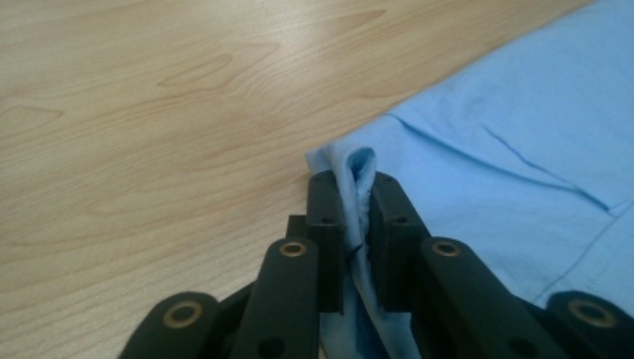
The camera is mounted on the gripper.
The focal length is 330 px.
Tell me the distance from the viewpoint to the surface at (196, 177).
4.7 inches
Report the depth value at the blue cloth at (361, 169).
4.1 inches
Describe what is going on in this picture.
A gripper with two dark fingers is pinching a folded edge of light blue fabric. The fabric lies on a surface with a pale wood-grain pattern, and part of that surface is bare.
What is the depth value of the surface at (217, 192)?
4.7 inches
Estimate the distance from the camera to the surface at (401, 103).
5.6 inches
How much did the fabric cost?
The photo can't show what the fabric cost.
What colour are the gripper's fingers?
Black or very dark.
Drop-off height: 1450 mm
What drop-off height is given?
The drop-off height given is 1450 mm.
